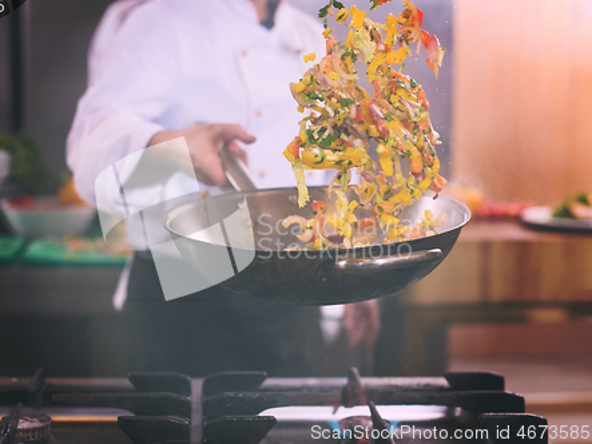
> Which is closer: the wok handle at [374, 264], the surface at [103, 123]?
The wok handle at [374, 264].
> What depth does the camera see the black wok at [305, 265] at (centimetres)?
About 80.4 centimetres.
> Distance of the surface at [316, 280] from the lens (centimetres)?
About 81.3 centimetres.
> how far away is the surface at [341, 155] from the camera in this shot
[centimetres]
About 85.1 centimetres.
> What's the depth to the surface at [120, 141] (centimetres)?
About 115.8 centimetres.
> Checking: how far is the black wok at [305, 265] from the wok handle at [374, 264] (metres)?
About 0.072 metres.
